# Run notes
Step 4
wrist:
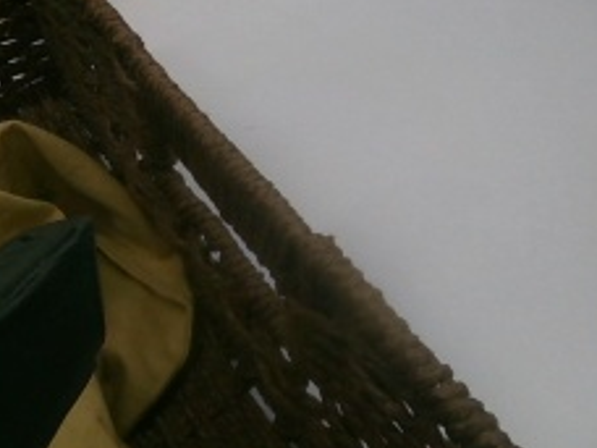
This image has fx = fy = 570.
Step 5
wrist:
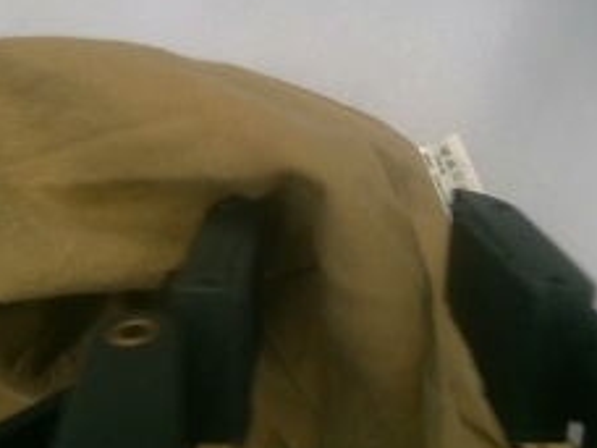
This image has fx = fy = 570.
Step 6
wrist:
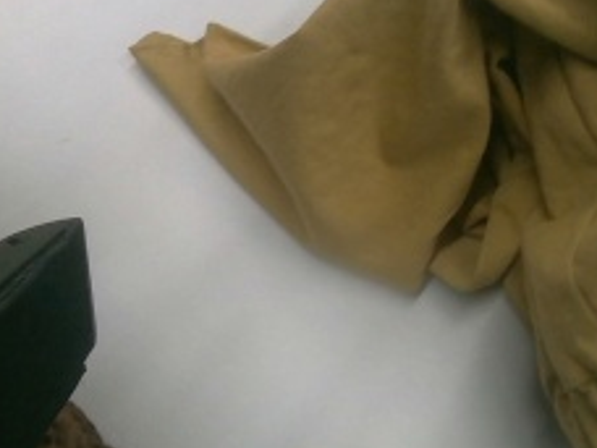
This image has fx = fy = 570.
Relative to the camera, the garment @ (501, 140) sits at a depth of 229 mm.
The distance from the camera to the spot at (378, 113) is 211 mm.
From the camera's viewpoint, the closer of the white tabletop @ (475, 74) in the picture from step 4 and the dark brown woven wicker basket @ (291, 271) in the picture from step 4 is the dark brown woven wicker basket.
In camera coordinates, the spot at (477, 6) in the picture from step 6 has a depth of 180 mm.
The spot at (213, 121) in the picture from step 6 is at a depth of 274 mm.
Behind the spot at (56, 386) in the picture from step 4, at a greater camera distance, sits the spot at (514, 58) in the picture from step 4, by 268 mm.
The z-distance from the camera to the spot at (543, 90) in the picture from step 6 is 199 mm.
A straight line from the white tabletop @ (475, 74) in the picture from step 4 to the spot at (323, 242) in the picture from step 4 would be 247 mm long.
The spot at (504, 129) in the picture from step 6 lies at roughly 225 mm from the camera.
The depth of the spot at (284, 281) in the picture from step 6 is 247 mm.
